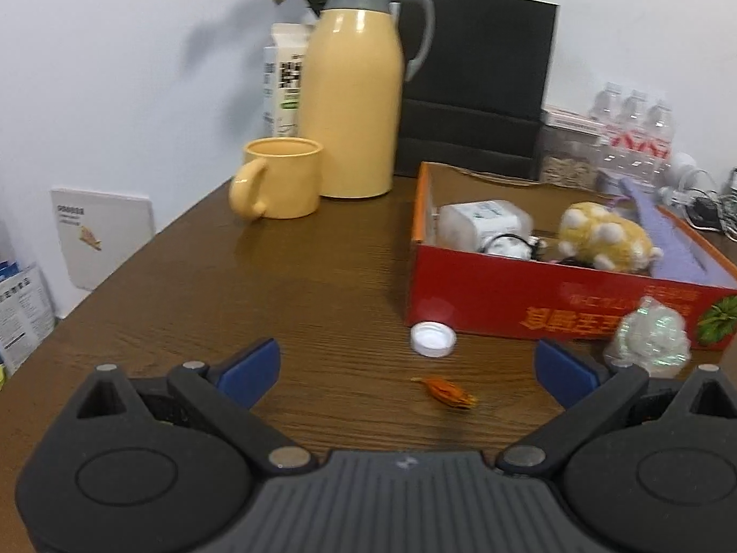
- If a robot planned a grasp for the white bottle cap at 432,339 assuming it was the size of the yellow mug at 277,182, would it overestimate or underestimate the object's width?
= overestimate
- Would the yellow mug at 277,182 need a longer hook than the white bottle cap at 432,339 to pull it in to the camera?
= yes
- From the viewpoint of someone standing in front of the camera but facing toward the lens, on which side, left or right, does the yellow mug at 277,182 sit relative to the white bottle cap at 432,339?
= right
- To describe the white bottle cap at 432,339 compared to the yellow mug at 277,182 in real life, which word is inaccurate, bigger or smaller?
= bigger
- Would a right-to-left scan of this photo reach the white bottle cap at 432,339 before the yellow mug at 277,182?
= yes
